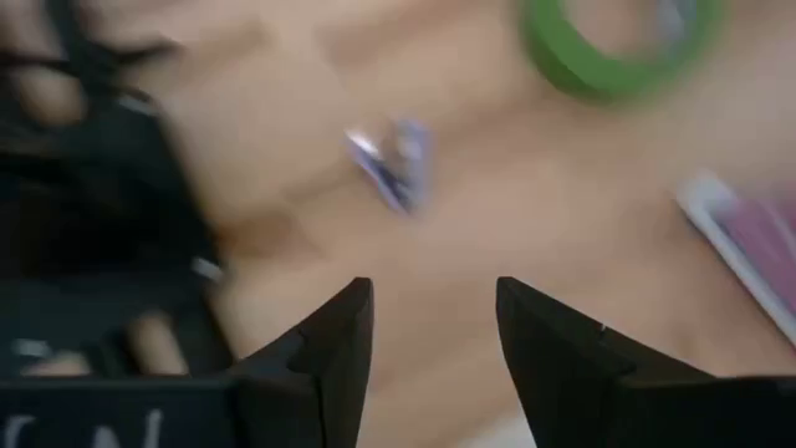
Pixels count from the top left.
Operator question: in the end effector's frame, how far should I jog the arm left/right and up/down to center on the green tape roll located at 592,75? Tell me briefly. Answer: The gripper should go 11.1 cm right and 6.0 cm up.
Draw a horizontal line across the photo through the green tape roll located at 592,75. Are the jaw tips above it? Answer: No.
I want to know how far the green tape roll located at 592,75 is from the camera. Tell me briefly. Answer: About 25.5 cm.
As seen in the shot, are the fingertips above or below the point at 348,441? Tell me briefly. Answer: The fingertips appear above the point at 348,441 in the shot.
